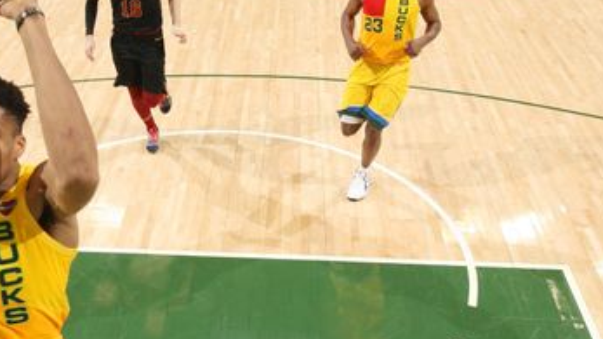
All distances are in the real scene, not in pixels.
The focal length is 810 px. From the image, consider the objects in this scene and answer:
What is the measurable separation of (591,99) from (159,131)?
11.3 feet

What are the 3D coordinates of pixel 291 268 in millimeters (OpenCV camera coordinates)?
(-69, 564, 4716)

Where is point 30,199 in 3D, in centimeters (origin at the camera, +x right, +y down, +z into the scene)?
(-78, 9, 227)

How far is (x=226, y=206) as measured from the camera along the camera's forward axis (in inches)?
207

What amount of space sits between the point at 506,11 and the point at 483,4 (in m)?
0.26

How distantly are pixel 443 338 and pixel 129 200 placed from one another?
7.01 ft

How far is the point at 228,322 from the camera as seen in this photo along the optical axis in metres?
4.28

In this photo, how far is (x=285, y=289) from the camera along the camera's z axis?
4557mm

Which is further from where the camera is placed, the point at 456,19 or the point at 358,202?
the point at 456,19

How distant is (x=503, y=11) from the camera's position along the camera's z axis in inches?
339

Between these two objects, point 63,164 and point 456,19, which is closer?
point 63,164

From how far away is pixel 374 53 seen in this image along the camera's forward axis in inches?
201

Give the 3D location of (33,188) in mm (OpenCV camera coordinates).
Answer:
(-771, 57, 2266)

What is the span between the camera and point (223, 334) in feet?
13.8

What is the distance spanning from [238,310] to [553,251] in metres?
1.93

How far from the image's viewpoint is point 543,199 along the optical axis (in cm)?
555

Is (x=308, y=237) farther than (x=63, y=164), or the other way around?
(x=308, y=237)

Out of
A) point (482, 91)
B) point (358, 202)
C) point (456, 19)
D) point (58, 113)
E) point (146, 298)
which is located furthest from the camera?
point (456, 19)

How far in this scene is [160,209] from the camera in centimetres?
517

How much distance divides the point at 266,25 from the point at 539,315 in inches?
176

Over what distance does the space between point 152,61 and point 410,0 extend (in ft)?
5.58

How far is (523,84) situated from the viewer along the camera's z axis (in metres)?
7.11

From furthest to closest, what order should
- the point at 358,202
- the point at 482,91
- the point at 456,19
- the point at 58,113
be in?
1. the point at 456,19
2. the point at 482,91
3. the point at 358,202
4. the point at 58,113
